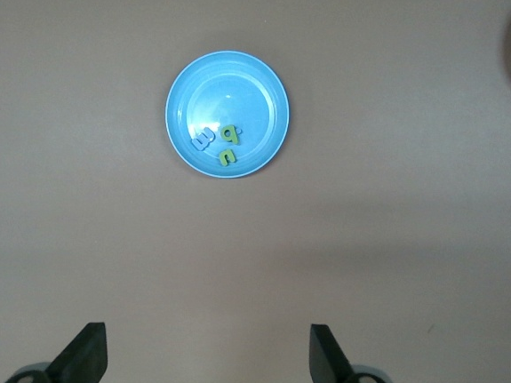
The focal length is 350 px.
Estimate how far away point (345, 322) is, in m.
0.619
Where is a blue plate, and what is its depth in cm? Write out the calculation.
Position in the image: (227, 93)
Endpoints: (227, 51), (227, 177)
Size in the image = 177 − 51 = 126 px
Physical size ≈ 19.9 cm
Depth = focal length × physical size ÷ size in the image = 350 × 19.9 ÷ 126 = 55.3 cm
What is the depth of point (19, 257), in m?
0.635
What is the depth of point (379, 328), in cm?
61.7
